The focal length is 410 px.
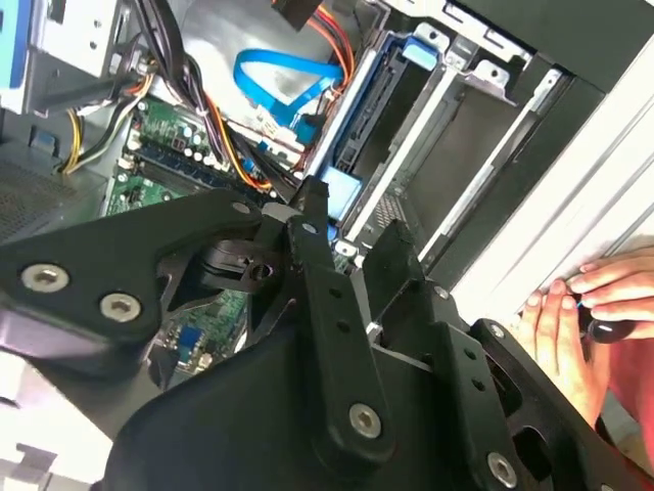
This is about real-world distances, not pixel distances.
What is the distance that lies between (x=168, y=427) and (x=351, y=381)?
0.030 m

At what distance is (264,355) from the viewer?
77 millimetres

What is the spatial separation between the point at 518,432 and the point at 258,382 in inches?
2.82

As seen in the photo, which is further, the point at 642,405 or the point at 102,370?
the point at 642,405

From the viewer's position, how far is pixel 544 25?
0.173 metres

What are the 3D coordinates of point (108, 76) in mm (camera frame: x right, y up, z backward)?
(-150, 115, -276)

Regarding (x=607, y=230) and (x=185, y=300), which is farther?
(x=607, y=230)

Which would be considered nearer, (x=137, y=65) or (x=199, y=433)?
(x=199, y=433)

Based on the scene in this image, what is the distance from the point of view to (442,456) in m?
0.074

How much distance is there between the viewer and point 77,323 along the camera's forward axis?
0.203 ft

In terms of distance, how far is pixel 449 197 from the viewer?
11.15 inches

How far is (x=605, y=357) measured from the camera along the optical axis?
438 mm

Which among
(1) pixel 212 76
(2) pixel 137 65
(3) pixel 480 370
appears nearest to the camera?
(3) pixel 480 370

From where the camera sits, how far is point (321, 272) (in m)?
0.097

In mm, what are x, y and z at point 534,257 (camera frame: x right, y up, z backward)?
(224, -16, -430)

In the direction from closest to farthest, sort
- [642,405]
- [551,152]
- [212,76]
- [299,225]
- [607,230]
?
[299,225]
[551,152]
[212,76]
[607,230]
[642,405]

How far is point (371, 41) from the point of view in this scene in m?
0.221

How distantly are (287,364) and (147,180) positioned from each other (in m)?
0.349

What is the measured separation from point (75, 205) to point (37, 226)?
4.8 cm

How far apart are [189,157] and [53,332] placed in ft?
1.065

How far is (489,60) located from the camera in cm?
19.5

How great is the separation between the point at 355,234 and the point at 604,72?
145 millimetres

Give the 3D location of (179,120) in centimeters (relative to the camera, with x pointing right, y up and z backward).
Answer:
(-12.7, 10.6, -35.1)
